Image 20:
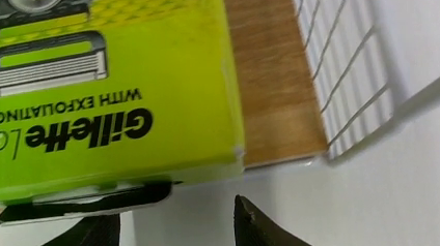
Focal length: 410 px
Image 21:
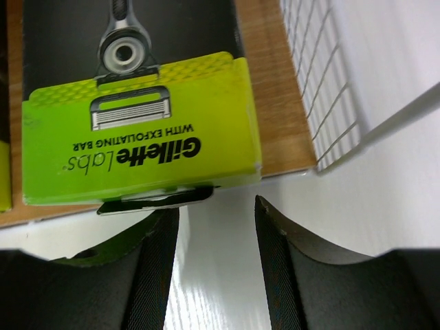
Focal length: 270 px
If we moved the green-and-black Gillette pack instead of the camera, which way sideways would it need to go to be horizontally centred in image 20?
right

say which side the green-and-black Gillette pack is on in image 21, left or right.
left

